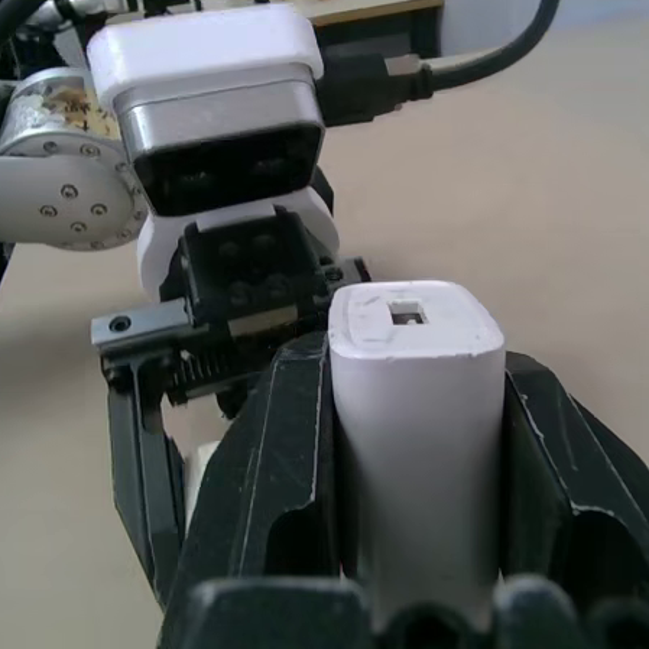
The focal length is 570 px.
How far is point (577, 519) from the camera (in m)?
0.06
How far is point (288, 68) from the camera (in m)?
0.12
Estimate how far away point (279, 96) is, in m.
0.12
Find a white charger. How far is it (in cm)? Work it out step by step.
Location: (415, 419)
Opposite edges: (349, 449), (499, 449)
Apparent size = 499 − 349 = 150 px
Physical size ≈ 1.9 cm
Depth = focal length × physical size ÷ apparent size = 570 × 1.9 ÷ 150 = 7.2 cm
